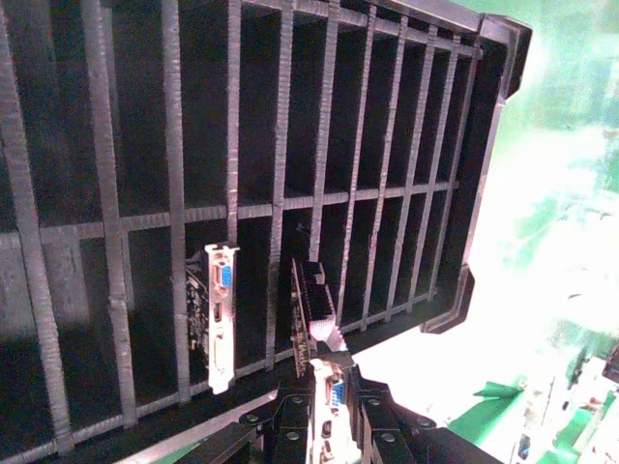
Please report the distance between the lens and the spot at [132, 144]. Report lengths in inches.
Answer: 10.8 in
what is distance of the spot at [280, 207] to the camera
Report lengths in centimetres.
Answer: 29.3 cm
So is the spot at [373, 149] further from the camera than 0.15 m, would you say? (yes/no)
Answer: yes
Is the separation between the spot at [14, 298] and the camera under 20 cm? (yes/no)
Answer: no
